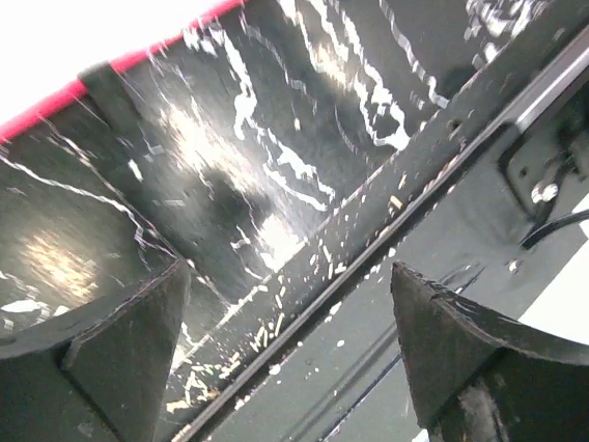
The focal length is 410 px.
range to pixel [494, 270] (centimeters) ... 27.9
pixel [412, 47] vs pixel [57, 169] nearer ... pixel [57, 169]
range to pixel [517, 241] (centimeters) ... 28.1
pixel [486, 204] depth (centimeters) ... 26.8
